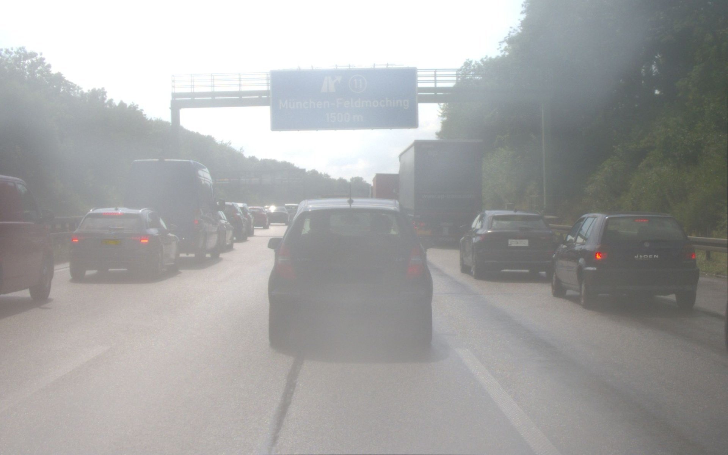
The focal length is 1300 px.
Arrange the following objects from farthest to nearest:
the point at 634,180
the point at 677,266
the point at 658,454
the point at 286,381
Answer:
the point at 634,180, the point at 677,266, the point at 286,381, the point at 658,454

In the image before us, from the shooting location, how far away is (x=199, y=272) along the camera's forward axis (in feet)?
94.1

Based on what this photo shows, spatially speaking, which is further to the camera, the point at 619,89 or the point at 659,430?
the point at 619,89

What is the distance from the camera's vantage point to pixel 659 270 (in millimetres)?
18169

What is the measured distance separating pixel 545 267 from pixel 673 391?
50.2ft

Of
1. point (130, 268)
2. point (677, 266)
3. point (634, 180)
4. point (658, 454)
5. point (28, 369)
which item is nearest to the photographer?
point (658, 454)

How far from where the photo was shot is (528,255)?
25808 mm

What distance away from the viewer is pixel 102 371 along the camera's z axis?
11.7 meters

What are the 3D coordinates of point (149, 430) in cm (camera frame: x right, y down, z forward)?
(-142, 138, 870)

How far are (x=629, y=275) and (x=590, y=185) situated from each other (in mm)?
55744

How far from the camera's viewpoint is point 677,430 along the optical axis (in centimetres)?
900

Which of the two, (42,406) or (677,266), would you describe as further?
(677,266)

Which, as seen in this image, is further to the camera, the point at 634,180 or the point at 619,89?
the point at 619,89

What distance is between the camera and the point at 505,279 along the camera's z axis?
2598 cm

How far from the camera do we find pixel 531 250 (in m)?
25.8

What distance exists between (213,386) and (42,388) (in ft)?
4.60

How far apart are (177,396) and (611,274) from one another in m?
9.31

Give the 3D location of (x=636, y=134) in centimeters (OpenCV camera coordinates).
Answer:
(1436, -458, 6803)

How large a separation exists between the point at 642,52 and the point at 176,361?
60752 mm

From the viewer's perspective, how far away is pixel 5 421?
29.8 ft

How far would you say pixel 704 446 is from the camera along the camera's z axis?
8319 mm

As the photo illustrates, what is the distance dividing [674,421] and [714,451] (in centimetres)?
140

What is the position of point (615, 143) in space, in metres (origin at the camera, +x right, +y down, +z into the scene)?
(15.09, -4.67, 77.36)
